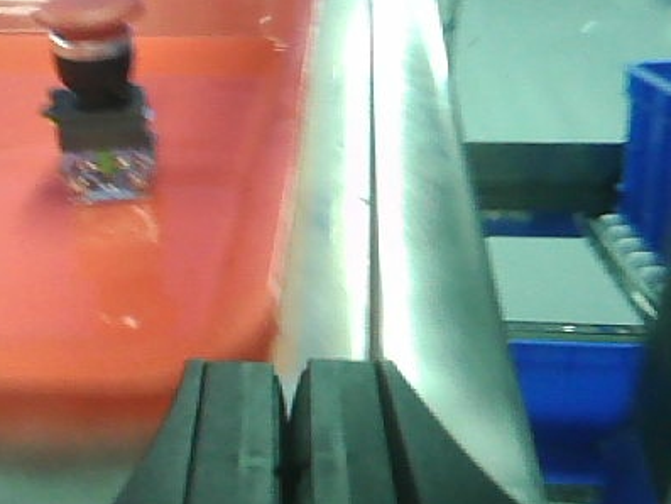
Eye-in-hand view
point [120, 56] camera distance: 11.0 in
estimated depth of point [26, 330]: 10.3 in
which nearer point [281, 117] or point [24, 471]: Point [24, 471]
point [85, 276] depth (from camera): 11.1 in
distance between point [58, 112] and point [281, 117]: 3.3 in
distance from camera to point [58, 112]: 11.3 in
